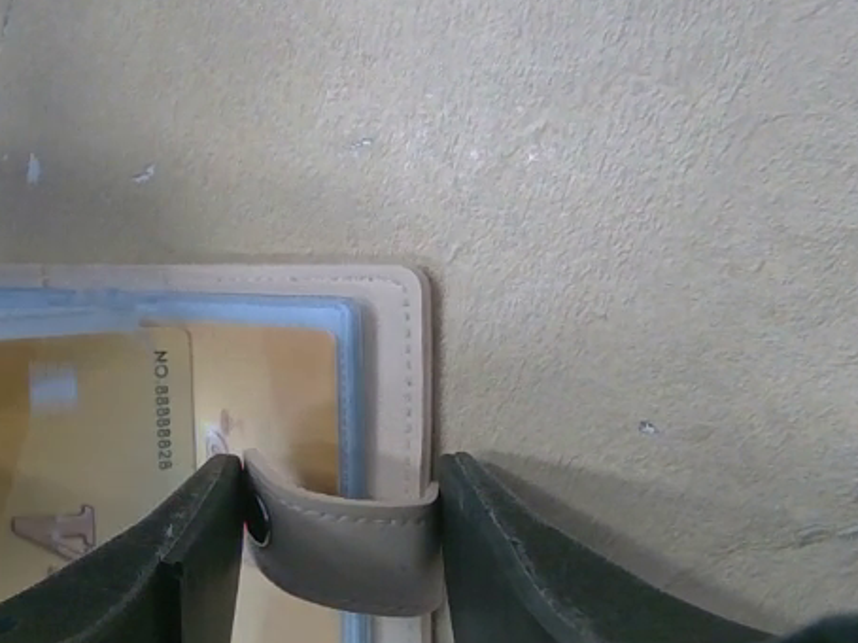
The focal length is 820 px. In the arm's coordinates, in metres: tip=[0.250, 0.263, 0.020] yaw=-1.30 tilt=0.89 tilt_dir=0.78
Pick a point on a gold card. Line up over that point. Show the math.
Gold card: pixel (48, 420)
Spot straight below the gripper: (341, 470)
Error right in the image: about -0.045 m
Error up in the image: about 0.009 m
Image right, in the arm's axes = (cos(yaw), sin(yaw)) = (cos(-1.30), sin(-1.30)) = (0.267, -0.964)
Image up, in the arm's axes = (-sin(yaw), cos(yaw)) = (0.964, 0.267)
Move = error right * image right + error up * image up = -0.045 * (0.267, -0.964) + 0.009 * (0.964, 0.267) = (-0.003, 0.046) m
Target = tip + move = (0.250, 0.263) + (-0.003, 0.046) = (0.247, 0.309) m
Length of the move = sqrt((-0.003)^2 + 0.046^2) = 0.046 m
Lined up already (within 0.02 m)? 0.046 >= 0.02, so no
